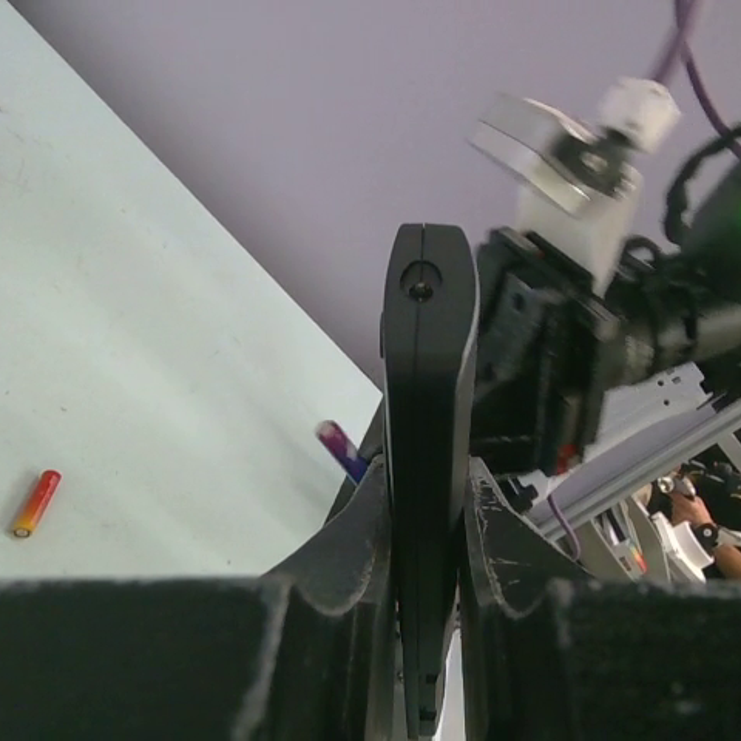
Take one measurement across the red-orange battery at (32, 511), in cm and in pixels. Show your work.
True size ≈ 4.3 cm
Endpoints: (18, 536), (56, 471)
Size in pixels = √((56 - 18)² + (536 - 471)²) = 75 px
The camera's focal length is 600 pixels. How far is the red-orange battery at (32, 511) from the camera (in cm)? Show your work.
Distance from the camera = focal length · true size / size in pixels = 600 · 4.3 / 75 = 34.4 cm
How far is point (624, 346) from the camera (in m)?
0.264
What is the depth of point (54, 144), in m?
0.565
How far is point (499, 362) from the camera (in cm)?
25.3
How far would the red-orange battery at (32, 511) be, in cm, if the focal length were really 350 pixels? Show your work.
Distance from the camera = focal length · true size / size in pixels = 350 · 4.3 / 75 = 20.1 cm
